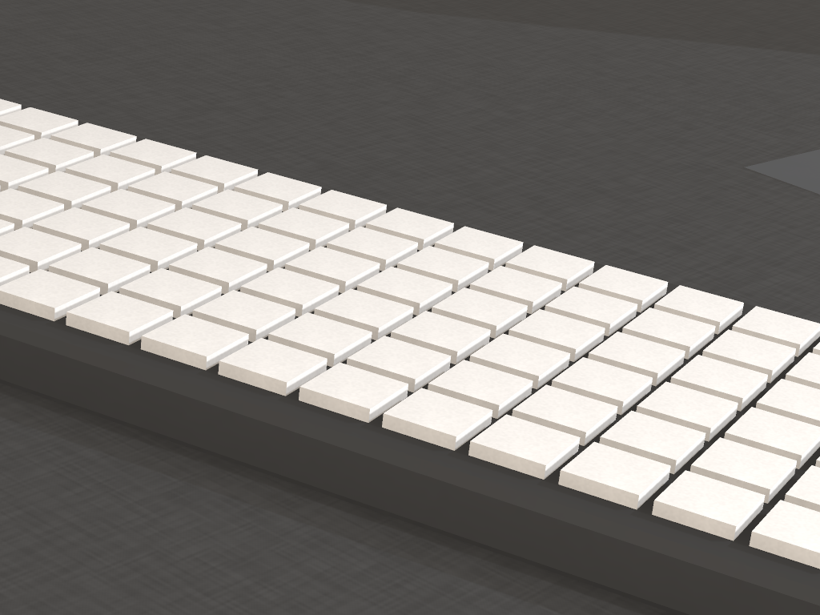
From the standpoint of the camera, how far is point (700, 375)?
1.455ft

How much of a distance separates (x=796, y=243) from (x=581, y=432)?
19.4 centimetres

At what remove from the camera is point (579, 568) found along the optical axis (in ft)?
1.267

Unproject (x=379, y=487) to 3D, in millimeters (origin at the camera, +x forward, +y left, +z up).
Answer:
(402, 6, -34)

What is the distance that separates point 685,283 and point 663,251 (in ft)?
0.078

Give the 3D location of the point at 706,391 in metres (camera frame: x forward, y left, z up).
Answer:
(0.438, -0.062, -0.017)

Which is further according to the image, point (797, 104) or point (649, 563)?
point (797, 104)

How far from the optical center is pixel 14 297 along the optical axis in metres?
0.445

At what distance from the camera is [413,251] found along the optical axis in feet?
1.645

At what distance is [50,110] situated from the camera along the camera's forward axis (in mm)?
628

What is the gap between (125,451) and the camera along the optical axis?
1.377ft

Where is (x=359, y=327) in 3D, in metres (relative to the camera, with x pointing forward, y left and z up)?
(0.452, 0.011, -0.004)

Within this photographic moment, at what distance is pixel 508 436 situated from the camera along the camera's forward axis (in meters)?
0.405

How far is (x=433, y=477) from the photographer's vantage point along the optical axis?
1.299 feet

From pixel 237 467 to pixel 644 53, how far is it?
0.393 meters

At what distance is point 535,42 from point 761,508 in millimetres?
399

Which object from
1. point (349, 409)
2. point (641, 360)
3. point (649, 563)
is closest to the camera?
point (649, 563)

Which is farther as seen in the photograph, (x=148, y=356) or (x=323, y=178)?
(x=323, y=178)

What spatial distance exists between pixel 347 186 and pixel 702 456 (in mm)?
208

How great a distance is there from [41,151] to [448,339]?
5.63 inches

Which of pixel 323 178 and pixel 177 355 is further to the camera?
pixel 323 178

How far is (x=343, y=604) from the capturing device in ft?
1.221

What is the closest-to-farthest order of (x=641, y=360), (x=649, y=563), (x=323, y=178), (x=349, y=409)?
(x=649, y=563), (x=349, y=409), (x=641, y=360), (x=323, y=178)
